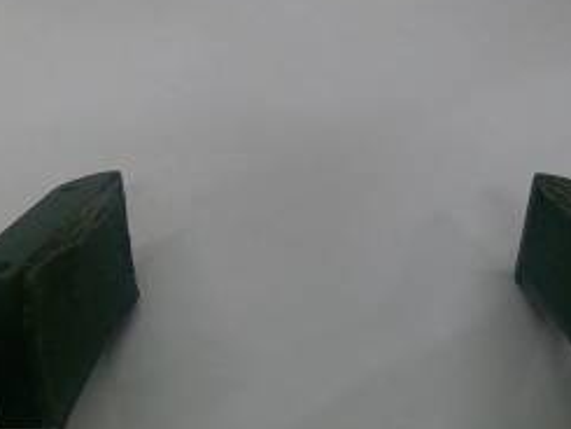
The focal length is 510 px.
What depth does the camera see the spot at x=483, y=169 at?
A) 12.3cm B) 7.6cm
A)
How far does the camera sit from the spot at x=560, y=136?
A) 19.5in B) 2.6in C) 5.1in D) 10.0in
C)
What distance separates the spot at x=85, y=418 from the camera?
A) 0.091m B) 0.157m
A)
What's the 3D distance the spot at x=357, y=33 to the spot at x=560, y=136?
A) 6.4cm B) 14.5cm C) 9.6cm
A)
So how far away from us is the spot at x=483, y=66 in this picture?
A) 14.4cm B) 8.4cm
A)
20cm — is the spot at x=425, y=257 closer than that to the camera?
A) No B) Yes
B)
